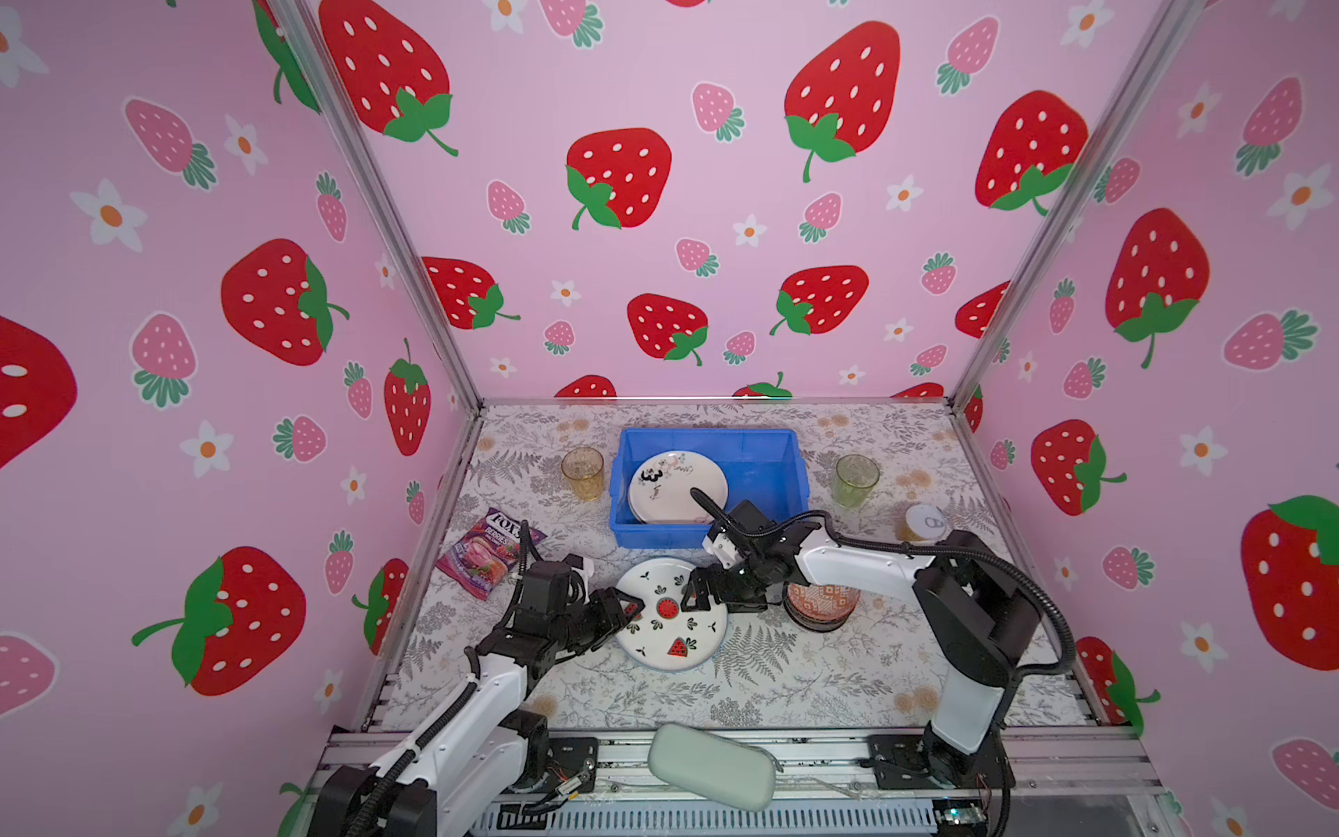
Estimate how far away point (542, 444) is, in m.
1.16
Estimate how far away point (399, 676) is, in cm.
84.1
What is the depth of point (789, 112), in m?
0.81
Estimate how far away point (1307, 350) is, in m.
0.56
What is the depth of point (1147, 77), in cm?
74.2
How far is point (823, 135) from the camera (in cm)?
82.4
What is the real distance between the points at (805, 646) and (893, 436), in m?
0.55
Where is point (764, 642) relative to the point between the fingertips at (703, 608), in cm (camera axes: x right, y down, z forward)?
10.6, 5.8, 0.1
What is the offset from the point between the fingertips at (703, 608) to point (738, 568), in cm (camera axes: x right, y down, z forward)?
5.2, -8.9, -8.4
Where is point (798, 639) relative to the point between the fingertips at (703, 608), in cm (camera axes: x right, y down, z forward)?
16.4, 5.5, 0.3
